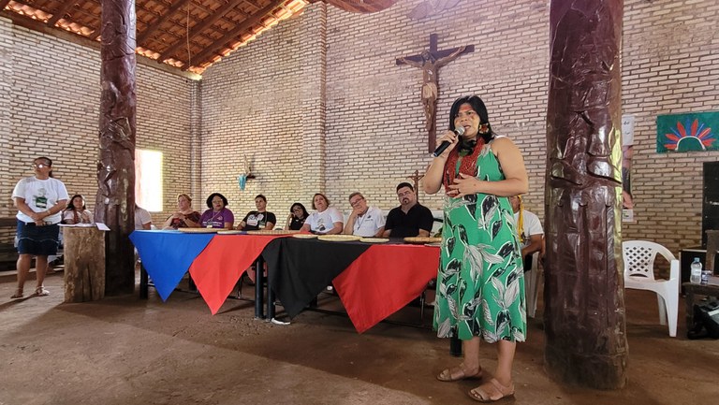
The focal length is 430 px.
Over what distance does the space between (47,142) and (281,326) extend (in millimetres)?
7730

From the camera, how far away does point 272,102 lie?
10305mm

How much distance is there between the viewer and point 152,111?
34.9 feet

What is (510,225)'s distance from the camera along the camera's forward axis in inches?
91.0

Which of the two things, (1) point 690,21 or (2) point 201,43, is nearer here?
(1) point 690,21

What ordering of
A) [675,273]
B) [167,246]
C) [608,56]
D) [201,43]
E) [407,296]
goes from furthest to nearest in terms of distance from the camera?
[201,43] > [167,246] > [675,273] > [407,296] > [608,56]

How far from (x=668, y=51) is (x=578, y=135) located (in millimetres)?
5575

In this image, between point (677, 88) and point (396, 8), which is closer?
point (677, 88)

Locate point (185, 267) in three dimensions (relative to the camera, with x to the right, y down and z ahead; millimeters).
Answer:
(-1834, 682, 4520)

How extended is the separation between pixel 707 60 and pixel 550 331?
20.0ft

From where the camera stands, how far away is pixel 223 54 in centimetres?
1108

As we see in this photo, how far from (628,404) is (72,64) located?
10905mm

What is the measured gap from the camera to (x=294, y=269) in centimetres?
383

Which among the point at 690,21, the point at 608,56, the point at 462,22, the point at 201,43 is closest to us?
the point at 608,56

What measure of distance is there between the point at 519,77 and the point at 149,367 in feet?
23.5

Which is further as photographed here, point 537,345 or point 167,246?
point 167,246

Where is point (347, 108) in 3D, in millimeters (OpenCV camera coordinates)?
(-254, -2051, 9281)

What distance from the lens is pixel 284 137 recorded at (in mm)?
10172

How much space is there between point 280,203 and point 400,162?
128 inches

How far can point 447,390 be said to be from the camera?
2.58 m

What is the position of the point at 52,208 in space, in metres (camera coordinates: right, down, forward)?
(-3.71, 0.07, 5.17)

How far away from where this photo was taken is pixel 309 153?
9555 mm

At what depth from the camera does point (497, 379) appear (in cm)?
245
